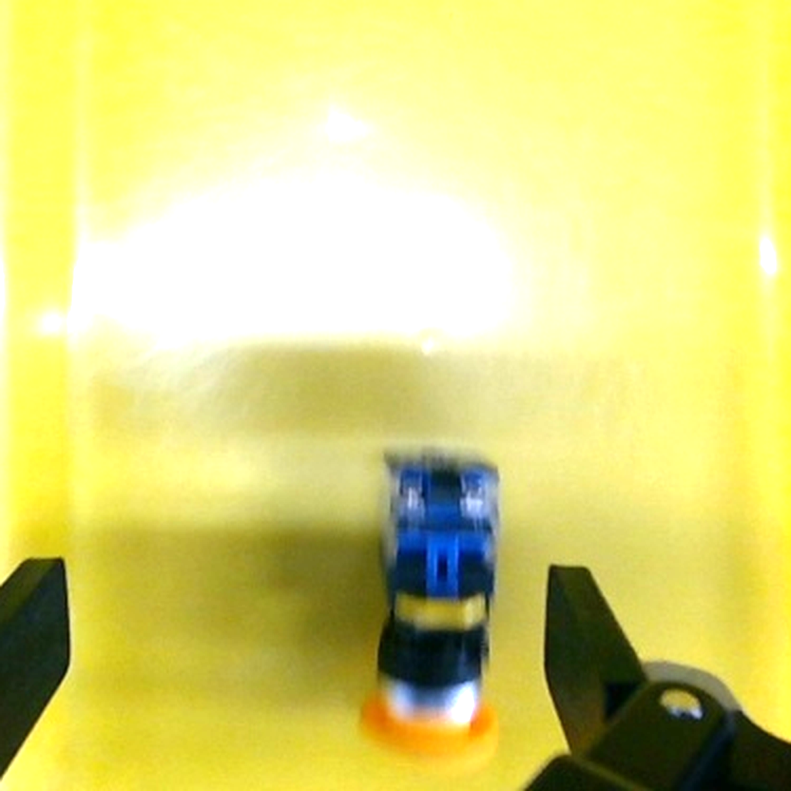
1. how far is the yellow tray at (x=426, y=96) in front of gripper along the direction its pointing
approx. 0.104 meters
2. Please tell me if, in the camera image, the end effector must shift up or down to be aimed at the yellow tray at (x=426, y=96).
up
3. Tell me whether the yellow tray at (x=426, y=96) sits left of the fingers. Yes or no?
no
